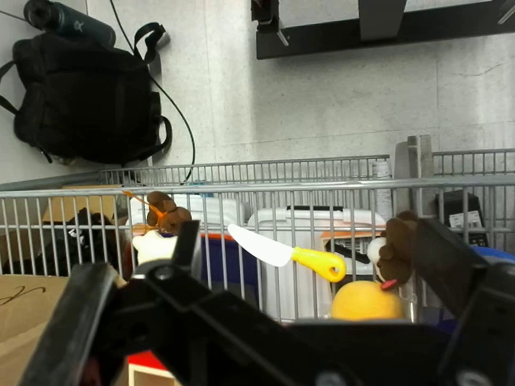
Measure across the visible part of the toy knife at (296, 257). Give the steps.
Physical size ≈ 12.2 cm
Edge pixels: (234, 239), (345, 272)
Size in the image = sqrt((345 - 234)^2 + (272 - 239)^2) = 116 px
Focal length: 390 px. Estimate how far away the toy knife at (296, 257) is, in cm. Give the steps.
Depth = focal length * physical size / size in the image = 390 * 12.2 / 116 = 41.0 cm
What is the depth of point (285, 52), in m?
1.018
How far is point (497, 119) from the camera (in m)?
0.968
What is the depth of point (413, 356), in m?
0.089
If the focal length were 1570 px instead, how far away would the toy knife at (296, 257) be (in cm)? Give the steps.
Depth = focal length * physical size / size in the image = 1570 * 12.2 / 116 = 165.1 cm
